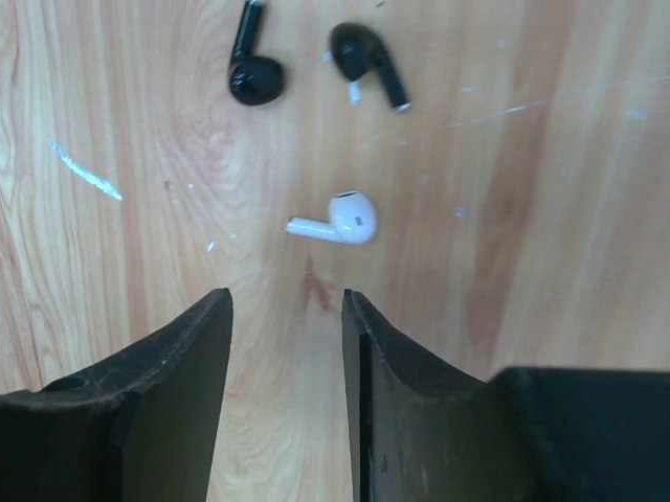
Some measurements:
| the white earbud at x=336, y=220 distance from lens | 6.1 in |
| the thin white scrap at x=85, y=173 camera range | 6.6 in |
| more distant of the spot at pixel x=294, y=88 / the spot at pixel x=18, y=369 | the spot at pixel x=18, y=369 |
| real distance the white earbud at x=336, y=220 to the spot at pixel x=18, y=369 | 7.3 in |
| viewer distance to the spot at pixel x=648, y=111 | 5.5 in |
| greater camera distance (the spot at pixel x=567, y=140, the spot at pixel x=444, y=270) | the spot at pixel x=444, y=270 |
